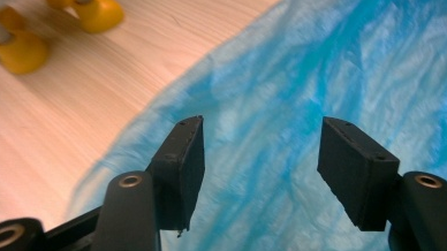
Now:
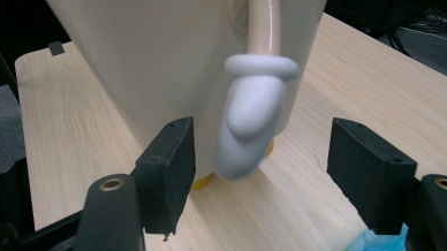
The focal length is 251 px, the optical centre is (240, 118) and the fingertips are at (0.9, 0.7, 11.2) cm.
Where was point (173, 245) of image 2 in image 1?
[2, 131]
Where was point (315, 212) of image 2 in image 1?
[172, 62]
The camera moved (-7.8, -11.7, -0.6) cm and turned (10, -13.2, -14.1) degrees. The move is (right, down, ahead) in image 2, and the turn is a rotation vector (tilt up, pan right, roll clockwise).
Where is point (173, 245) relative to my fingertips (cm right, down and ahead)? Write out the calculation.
Same point in image 1: (2, 131)
Lens distortion: small
Without the rotation = (2, 131) rotated by (-10, 13.2, 14.1) degrees = (91, 126)
Disparity in y = 126 - 245 = -119 px
Pixels from centre = 126 - 118 = 8 px
Depth = (focal length · move down - pixels from centre · move ahead) / disparity = (251 · (-11.7) - 8 · (-0.6)) / (-119) = (-2936.7 - (-4.8)) / (-119) = -2931.9 / (-119) = 24.6 cm
Right of the camera ≈ -6.6 cm
Down from the camera ≈ 12.6 cm
From the fingertips = (right, down, depth) - fingertips = (-6.6, 12.6, 24.6) - (0.9, 0.7, 11.2) = (-7.5, 11.9, 13.4) cm
If I closed now, would that point be between the fingertips? no
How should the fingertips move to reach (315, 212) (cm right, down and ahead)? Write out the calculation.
Same point in image 1: (172, 62)
Lens distortion: small
Without the rotation = (172, 62) rotated by (-10, 13.2, 14.1) degrees = (241, 100)
Disparity in y = 100 - 212 = -112 px
Pixels from centre = 100 - 118 = -18 px
Depth = (focal length · move down - pixels from centre · move ahead) / disparity = (251 · (-11.7) - (-18) · (-0.6)) / (-112) = (-2936.7 - 10.8) / (-112) = -2947.5 / (-112) = 26.3 cm
Right of the camera = (x - centre x) · depth / focal length = (315 - 240) · 26.3 / 251 = 7.9 cm
Down from the camera = (y - centre y) · depth / focal length = (212 - 118) · 26.3 / 251 = 9.8 cm
From the fingertips = (right, down, depth) - fingertips = (7.9, 9.8, 26.3) - (0.9, 0.7, 11.2) = (7.0, 9.1, 15.1) cm
If I closed now, would that point be between the fingertips? no
